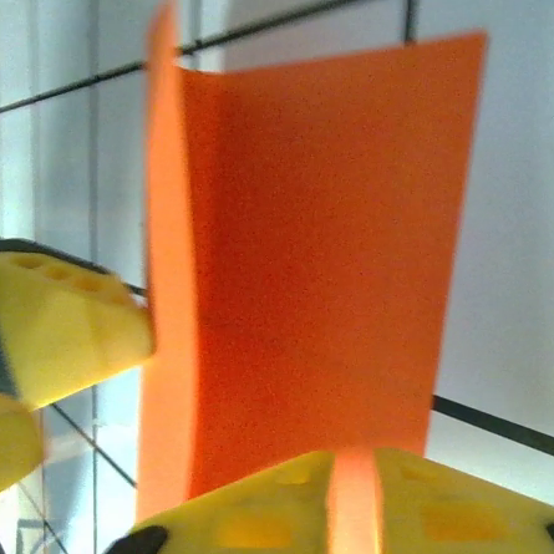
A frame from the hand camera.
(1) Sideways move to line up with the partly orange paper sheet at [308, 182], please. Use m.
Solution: Left: 0.012 metres
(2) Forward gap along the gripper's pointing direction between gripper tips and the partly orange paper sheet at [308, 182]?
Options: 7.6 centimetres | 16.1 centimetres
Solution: 7.6 centimetres
